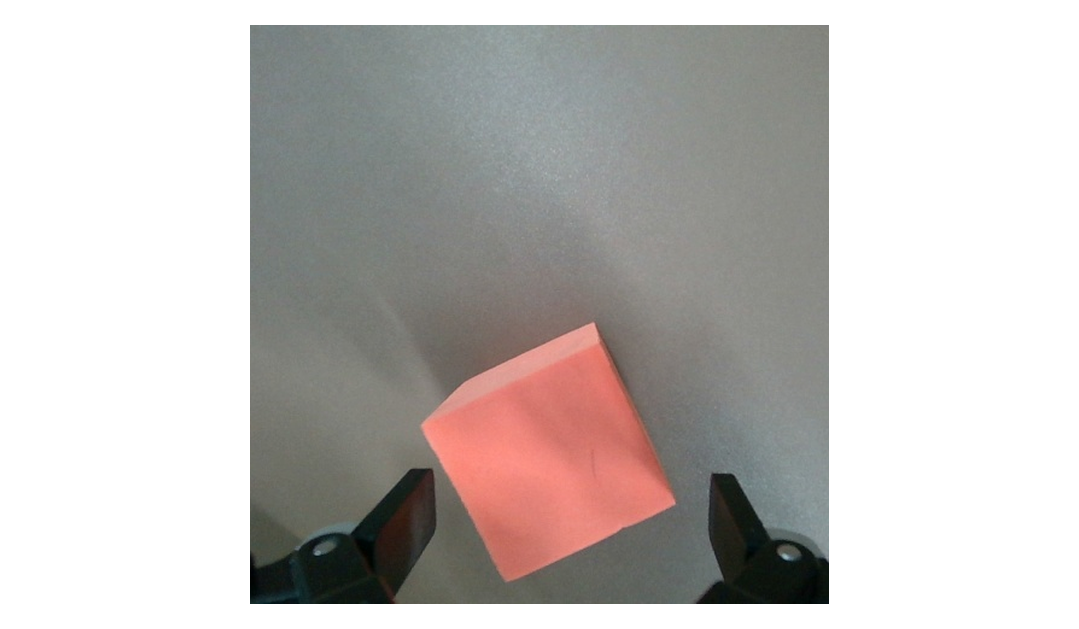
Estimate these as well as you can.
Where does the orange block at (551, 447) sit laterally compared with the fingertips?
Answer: left 0.5 centimetres
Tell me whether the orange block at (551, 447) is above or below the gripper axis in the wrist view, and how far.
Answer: up 2.5 centimetres
